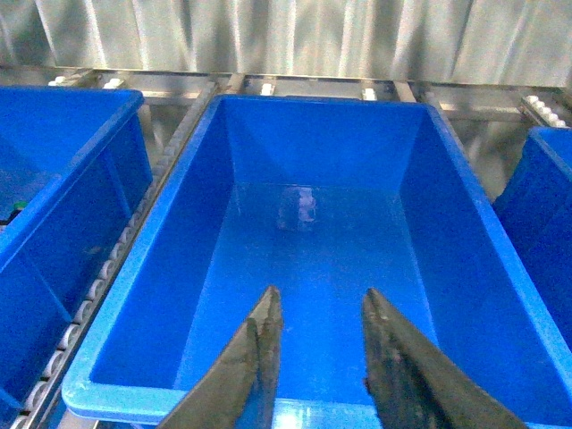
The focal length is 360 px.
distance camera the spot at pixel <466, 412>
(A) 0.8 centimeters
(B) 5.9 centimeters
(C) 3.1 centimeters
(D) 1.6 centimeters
B
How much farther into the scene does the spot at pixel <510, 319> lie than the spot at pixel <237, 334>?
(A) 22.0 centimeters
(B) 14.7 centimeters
A
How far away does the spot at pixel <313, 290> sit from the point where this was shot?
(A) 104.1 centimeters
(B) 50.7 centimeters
B
